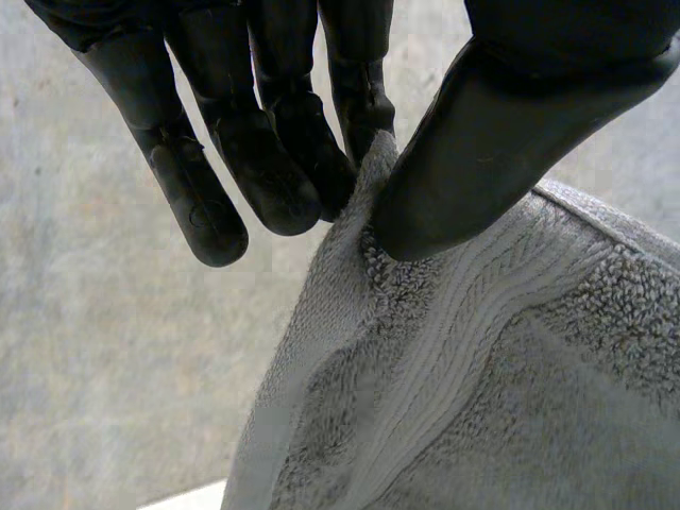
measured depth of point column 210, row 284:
60.5cm
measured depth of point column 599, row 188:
85.9cm
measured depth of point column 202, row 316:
59.7cm
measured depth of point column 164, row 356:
57.8cm
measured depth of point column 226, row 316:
60.8cm
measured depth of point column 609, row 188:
86.7cm
